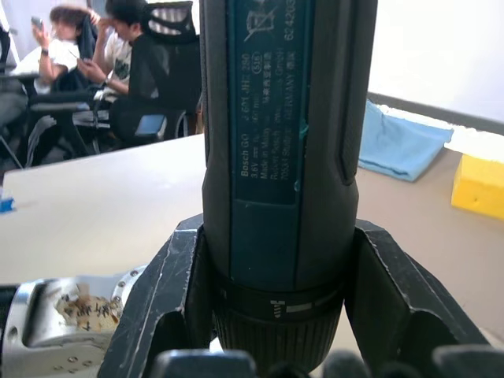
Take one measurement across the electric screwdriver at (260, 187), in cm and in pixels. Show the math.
True span ≈ 3.3 cm
Edge pixels: (203, 187), (356, 187)
Span in the image = 356 − 203 = 153 px
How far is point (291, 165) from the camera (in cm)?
6.0
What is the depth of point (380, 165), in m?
0.54
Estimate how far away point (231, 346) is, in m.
0.08
